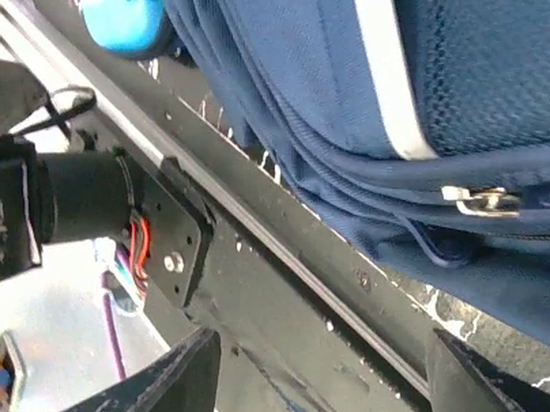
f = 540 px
Point [93, 173] appears at a camera distance of 0.371 metres.
Point [383, 2] has a depth from the camera of 0.111 metres.
The distance between the lens and point [368, 166] is 0.132 metres.
With point [327, 318] set to zero depth, point [240, 178] sits at 0.051 metres.
Ranking point [496, 6] and point [290, 369] by depth, the farther comes out as point [290, 369].
